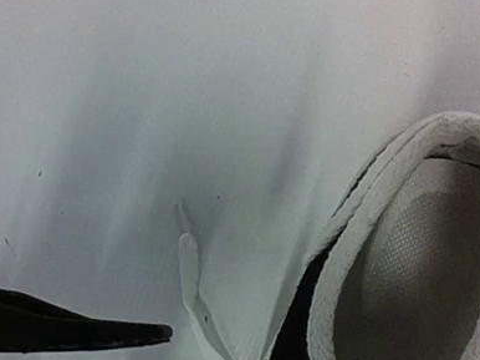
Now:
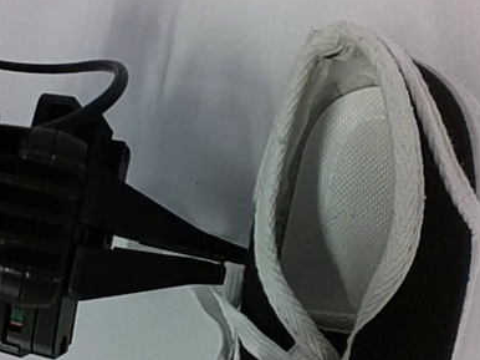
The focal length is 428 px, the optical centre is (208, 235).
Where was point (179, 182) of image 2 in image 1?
[198, 192]
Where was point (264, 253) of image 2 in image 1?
[320, 330]
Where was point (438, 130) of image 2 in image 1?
out of view
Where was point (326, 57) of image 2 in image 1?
[440, 145]
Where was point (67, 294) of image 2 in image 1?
moved
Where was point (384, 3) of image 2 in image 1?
[455, 54]
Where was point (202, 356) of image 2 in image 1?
out of view
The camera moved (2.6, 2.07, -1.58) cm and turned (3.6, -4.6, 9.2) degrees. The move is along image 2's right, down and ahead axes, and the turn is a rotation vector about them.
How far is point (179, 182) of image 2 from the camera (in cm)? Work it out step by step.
Same point in image 1: (198, 192)
Lens distortion: small
With the camera's turn undone = (198, 192) rotated by (-3.6, 4.6, -9.2) degrees = (228, 218)
Parallax in x = 228 - 179 = 49 px
Pixels from centre = 228 - 208 = 20 px
Depth = (focal length * move right - pixels from centre * move ahead) / parallax = (428 * 2.6 - 20 * (-1.58)) / 49 = (1112.8 - (-31.6)) / 49 = 1144.4 / 49 = 23.4 cm
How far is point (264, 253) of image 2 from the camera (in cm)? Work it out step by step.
Same point in image 1: (320, 330)
Lens distortion: small
With the camera's turn undone = (320, 330) rotated by (-3.6, 4.6, -9.2) degrees = (376, 339)
Parallax in x = 376 - 264 = 112 px
Pixels from centre = 376 - 208 = 168 px
Depth = (focal length * move right - pixels from centre * move ahead) / parallax = (428 * 2.6 - 168 * (-1.58)) / 112 = (1112.8 - (-265.44)) / 112 = 1378.24 / 112 = 12.3 cm
